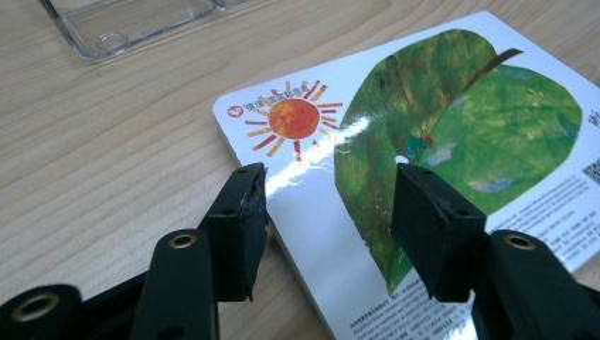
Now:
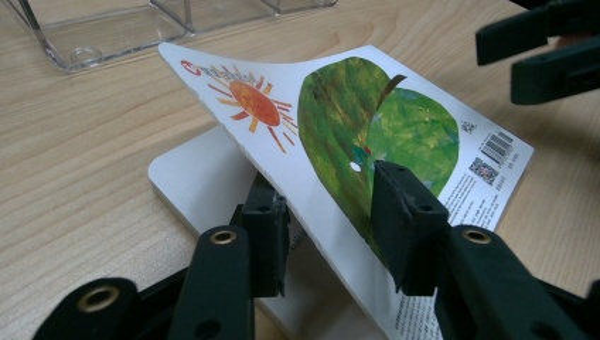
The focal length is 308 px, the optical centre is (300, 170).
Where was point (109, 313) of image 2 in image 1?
on the gripper
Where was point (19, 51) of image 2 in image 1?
[48, 42]
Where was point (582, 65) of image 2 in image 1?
out of view
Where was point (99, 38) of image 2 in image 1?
[126, 21]
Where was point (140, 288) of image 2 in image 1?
hidden
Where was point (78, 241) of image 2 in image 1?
[103, 253]
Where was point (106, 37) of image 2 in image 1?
[133, 19]
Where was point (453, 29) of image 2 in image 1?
out of view
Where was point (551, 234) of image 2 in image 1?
out of view
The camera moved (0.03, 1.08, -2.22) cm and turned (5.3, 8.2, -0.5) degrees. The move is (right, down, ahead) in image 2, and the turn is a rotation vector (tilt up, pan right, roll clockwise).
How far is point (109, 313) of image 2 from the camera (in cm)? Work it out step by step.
Match in image 1: it moves with the camera, so can't triangulate
Estimated depth ≈ 5.0 cm
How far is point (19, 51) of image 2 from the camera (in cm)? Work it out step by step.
Match in image 1: (48, 42)
Lens distortion: small
Corrected for the turn = (48, 42) rotated by (-5.3, -8.2, 0.5) degrees = (-23, 56)
Disparity in x = -23 - 19 = -42 px
Pixels from centre = -23 - 300 = -323 px
Depth = (focal length × move right - pixels from centre × move ahead) / disparity = (308 × 0.03 - (-323) × (-2.22)) / (-42) = (9.24 - 717.06) / (-42) = -707.82 / (-42) = 16.9 cm
